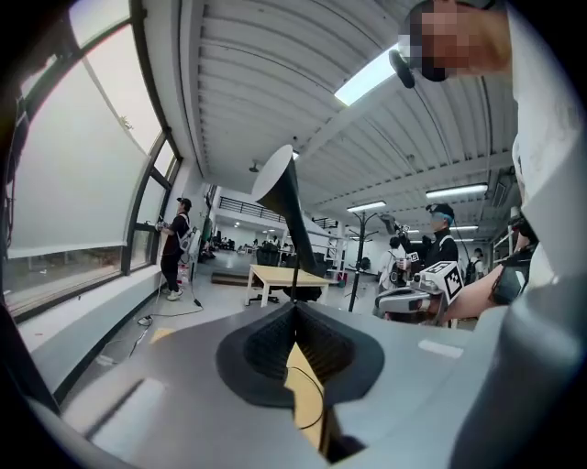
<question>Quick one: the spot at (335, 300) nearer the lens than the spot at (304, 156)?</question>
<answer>No</answer>
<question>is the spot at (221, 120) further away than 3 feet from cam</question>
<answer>Yes</answer>
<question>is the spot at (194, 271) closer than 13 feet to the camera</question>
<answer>Yes</answer>
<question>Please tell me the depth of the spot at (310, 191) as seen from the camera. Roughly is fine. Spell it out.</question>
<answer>Thirteen feet</answer>
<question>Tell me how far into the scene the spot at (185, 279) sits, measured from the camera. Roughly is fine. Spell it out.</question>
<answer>Seven feet</answer>
